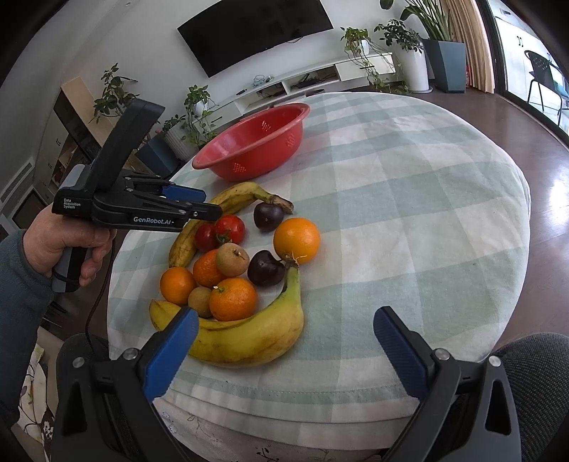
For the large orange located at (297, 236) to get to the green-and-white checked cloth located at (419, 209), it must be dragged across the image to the right.
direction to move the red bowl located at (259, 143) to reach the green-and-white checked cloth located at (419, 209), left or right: right
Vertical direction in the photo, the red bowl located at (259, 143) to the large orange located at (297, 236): down.
